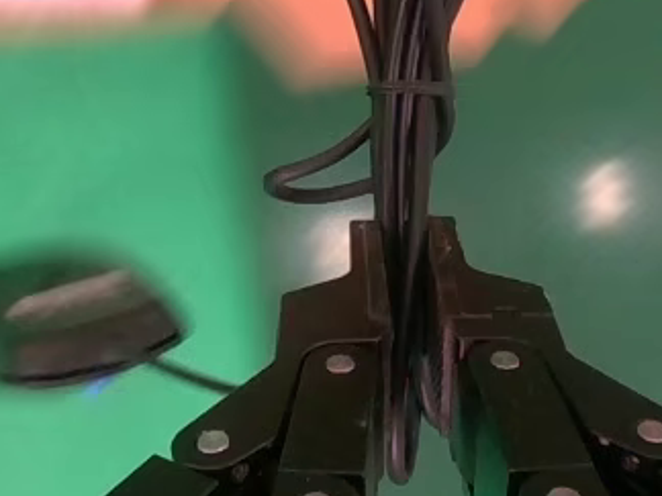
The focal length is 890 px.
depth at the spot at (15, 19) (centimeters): 41.2
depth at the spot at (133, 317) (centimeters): 40.8
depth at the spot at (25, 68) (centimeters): 41.5
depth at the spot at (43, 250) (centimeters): 42.3
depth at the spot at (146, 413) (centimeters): 45.6
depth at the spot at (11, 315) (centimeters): 38.8
